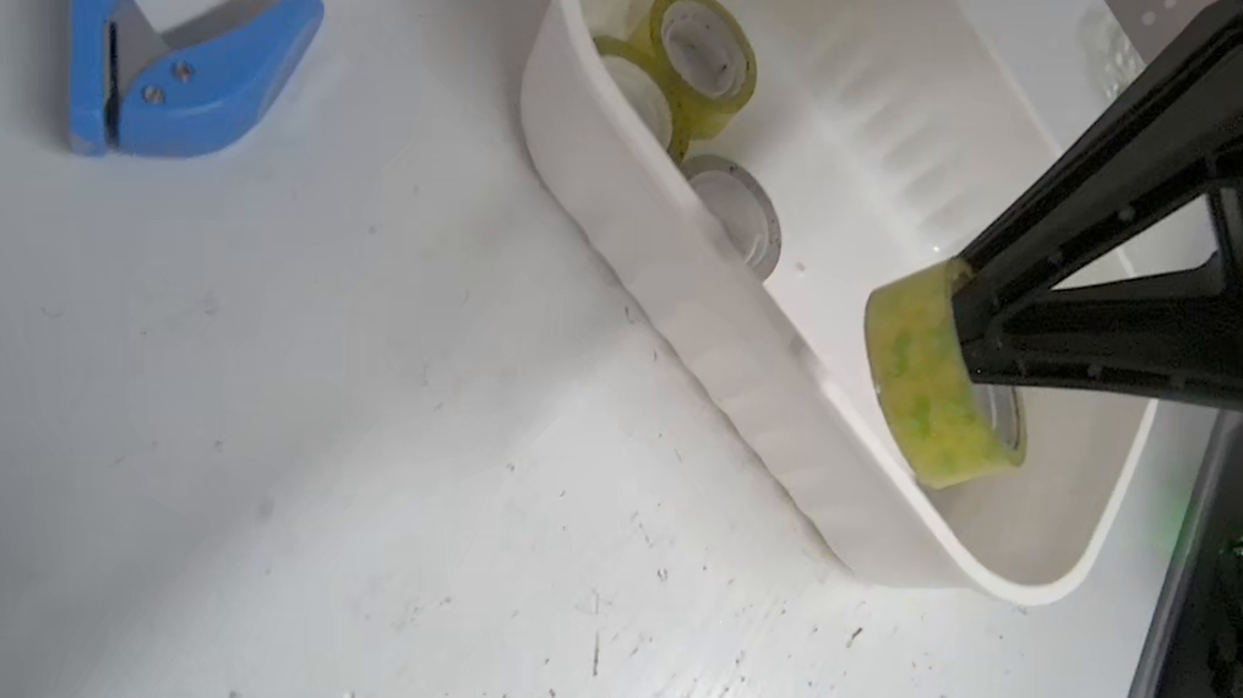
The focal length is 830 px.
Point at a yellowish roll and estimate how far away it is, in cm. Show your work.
Position in the image: (959, 427)
Edge pixels: (902, 278), (978, 476)
Size in the image = √((978 - 902)² + (476 - 278)²) = 212 px
Actual size ≈ 4.0 cm
Distance = focal length × actual size / size in the image = 830 × 4.0 / 212 = 15.7 cm
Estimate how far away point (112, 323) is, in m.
0.198
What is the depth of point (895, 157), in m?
0.345
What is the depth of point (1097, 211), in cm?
14.2
